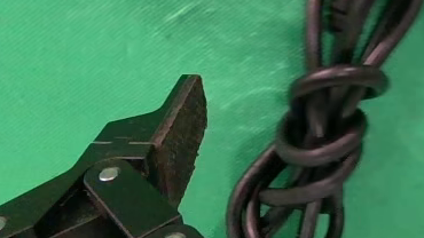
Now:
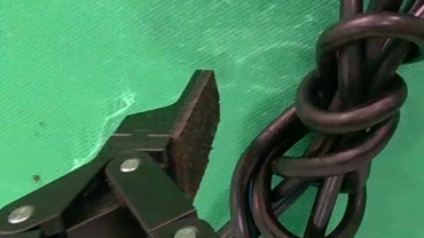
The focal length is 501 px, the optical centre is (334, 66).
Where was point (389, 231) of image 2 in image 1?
out of view
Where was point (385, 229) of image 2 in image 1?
out of view
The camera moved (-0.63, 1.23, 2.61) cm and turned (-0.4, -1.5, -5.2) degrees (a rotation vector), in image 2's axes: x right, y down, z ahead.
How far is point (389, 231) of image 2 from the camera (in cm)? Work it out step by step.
Match in image 1: out of view, so can't triangulate
Depth ≈ 18.5 cm
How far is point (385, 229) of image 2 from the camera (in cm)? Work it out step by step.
Match in image 1: out of view, so can't triangulate
Depth ≈ 18.5 cm
